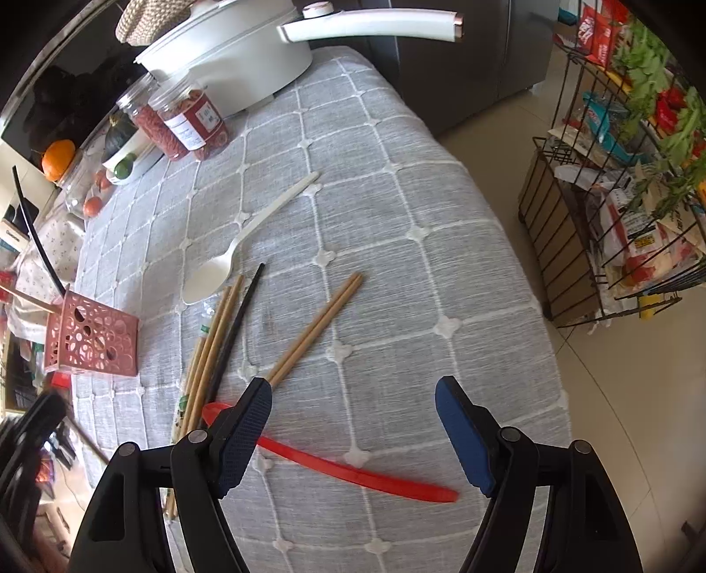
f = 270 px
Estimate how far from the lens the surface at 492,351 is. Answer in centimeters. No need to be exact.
Roughly 15 cm from the viewpoint.
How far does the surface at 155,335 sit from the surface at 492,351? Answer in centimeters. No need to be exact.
It's about 29 cm.
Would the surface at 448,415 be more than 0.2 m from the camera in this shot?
No
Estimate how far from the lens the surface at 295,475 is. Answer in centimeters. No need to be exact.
About 16 cm.
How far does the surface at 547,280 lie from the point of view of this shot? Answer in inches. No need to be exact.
The surface at 547,280 sits about 15 in away.
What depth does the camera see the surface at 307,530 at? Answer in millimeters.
Maybe 143 mm.
